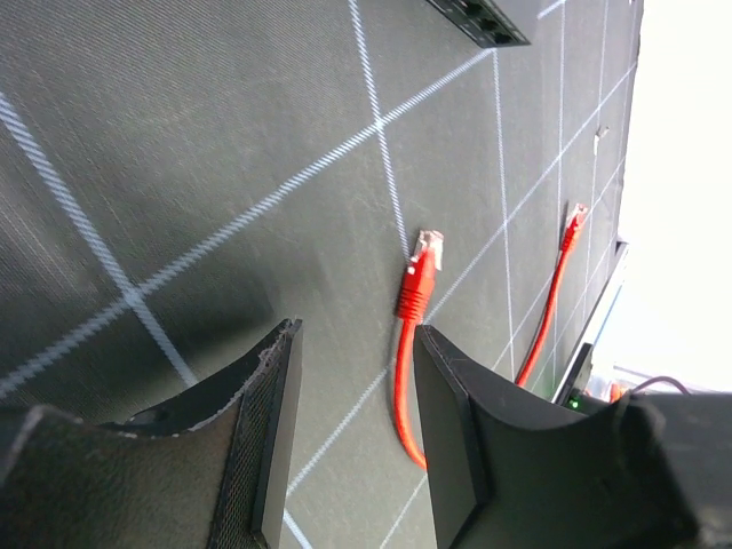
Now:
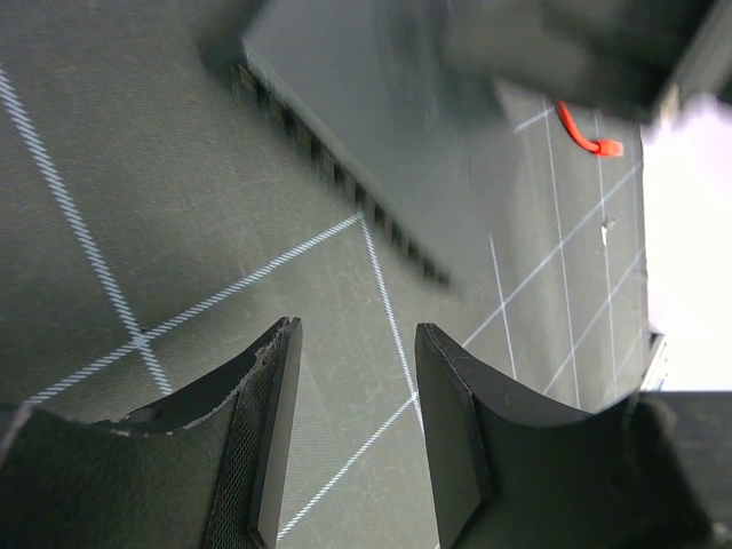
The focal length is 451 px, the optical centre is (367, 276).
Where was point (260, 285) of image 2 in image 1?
[269, 216]
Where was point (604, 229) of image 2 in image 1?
[597, 138]
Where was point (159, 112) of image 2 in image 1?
out of view
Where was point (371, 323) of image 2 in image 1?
[385, 251]
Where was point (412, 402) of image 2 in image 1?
hidden
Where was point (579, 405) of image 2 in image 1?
[556, 316]
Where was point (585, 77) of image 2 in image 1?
out of view
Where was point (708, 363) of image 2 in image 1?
[664, 269]
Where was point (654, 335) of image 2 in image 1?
[619, 243]
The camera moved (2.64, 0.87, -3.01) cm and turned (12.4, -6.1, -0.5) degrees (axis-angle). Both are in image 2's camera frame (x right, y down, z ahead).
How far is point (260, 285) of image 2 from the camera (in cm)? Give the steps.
Same point in image 1: (269, 216)
Lens distortion: small
Corrected for the turn = (269, 216) rotated by (-12.4, 6.1, 0.5) degrees = (319, 314)
Shift in x = 319 - 260 = 59 px
Pixels from centre = 319 - 367 = -48 px
Depth = (focal length * move right - pixels from centre * move ahead) / shift = (451 * 2.64 - (-48) * (-3.01)) / 59 = (1190.64 - 144.48) / 59 = 1046.16 / 59 = 17.7 cm
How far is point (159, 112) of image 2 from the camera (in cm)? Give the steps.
Same point in image 1: out of view, so can't triangulate
Estimated depth ≈ 14.4 cm
